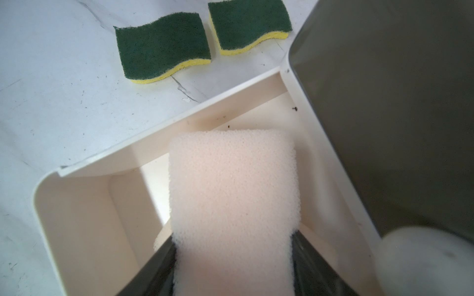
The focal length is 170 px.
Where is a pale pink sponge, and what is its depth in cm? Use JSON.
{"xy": [234, 191], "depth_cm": 9.0}
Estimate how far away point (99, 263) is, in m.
0.10
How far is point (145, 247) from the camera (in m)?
0.13
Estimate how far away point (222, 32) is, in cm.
23.1
